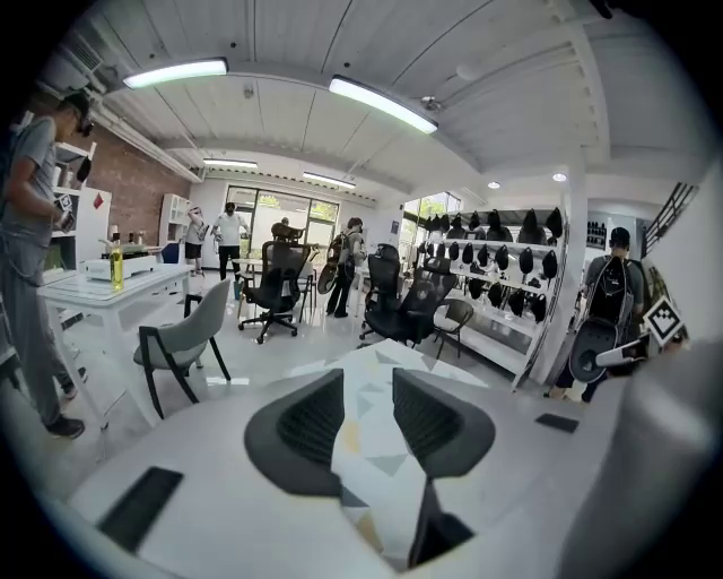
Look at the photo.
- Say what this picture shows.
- A fisheye view from a gripper with two black fingers shows a bright white room with several people, office chairs, tables and shelves of dark items.
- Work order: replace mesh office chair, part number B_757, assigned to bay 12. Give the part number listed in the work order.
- B_757
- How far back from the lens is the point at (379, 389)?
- 0.40 m
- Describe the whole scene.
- Several people are standing around a bright room with white walls, a brick wall on the left and large windows at the back. There are black mesh office chairs, a grey chair beside a white table, and a white rack holding rows of dark items. Two black gripper fingers reach in from the bottom, above a pale surface with a pattern of coloured triangles.
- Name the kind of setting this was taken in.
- It is a bright indoor workspace with a glossy pale floor and a white ceiling.
